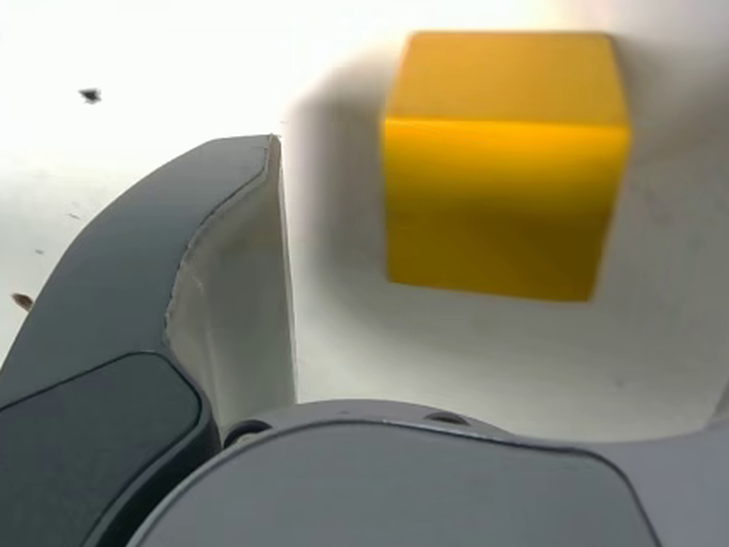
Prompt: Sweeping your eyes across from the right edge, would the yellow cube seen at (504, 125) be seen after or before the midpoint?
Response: before

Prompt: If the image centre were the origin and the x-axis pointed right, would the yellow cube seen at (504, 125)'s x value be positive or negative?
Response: positive

